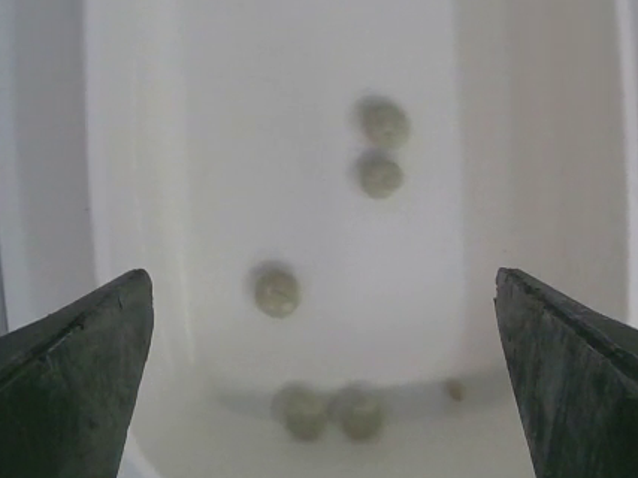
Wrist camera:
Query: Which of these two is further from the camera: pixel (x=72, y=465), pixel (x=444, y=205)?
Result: pixel (x=444, y=205)
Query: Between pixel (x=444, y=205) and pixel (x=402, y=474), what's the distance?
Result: 19.1 centimetres
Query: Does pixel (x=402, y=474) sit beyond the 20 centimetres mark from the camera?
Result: yes
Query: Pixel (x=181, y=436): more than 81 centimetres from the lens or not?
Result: no
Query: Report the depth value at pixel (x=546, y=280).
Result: 43.3 centimetres
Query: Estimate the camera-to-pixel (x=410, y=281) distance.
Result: 43.9 centimetres
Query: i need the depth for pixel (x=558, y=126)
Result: 42.5 centimetres
